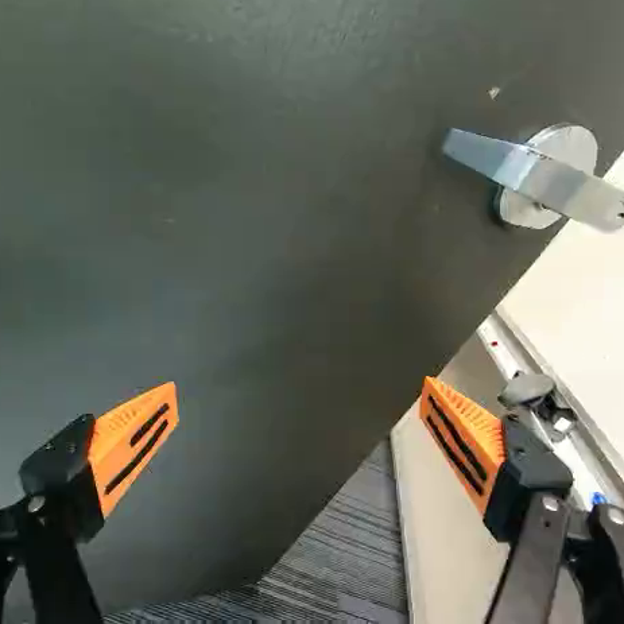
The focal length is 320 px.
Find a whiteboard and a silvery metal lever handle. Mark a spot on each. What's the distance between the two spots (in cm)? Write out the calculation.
Whiteboard: pixel (612, 307), depth ≈ 60.6 cm
Silvery metal lever handle: pixel (546, 179), depth ≈ 18.7 cm
Gap in the image plane ≈ 46.9 cm
Depth gap = 60.6 − 18.7 = 41.9 cm
Total distance = √(gap in the image plane² + depth gap²) = √(46.9² + 41.9²) = 62.9 cm
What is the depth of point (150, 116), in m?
0.175
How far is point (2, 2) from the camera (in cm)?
13.3
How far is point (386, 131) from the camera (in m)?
0.212
